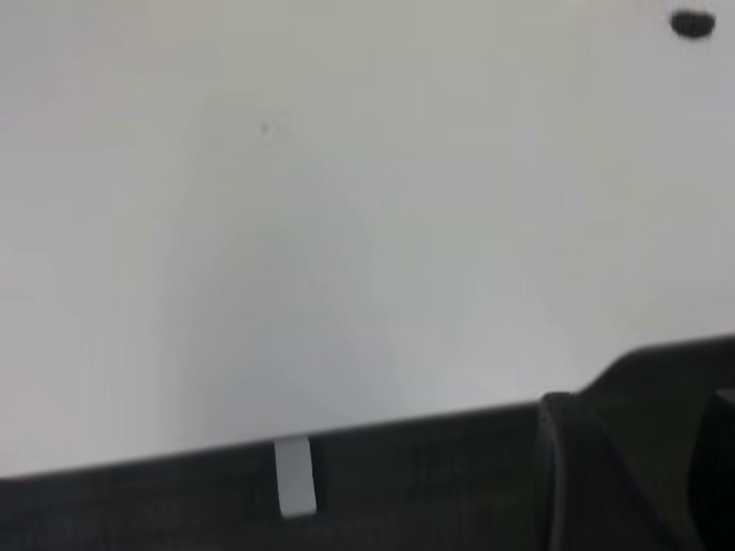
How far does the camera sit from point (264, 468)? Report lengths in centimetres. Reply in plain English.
Looking through the camera, point (264, 468) is about 125 centimetres away.

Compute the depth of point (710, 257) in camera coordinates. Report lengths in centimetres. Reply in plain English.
From the viewpoint of this photo, point (710, 257) is 49 centimetres away.

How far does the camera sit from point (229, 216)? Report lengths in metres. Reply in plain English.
The distance from the camera to point (229, 216) is 0.51 metres.

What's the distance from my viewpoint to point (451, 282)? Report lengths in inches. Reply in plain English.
Point (451, 282) lies at roughly 19 inches from the camera.

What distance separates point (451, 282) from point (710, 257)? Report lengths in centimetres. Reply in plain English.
The distance from point (451, 282) to point (710, 257) is 18 centimetres.

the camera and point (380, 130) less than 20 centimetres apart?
No.

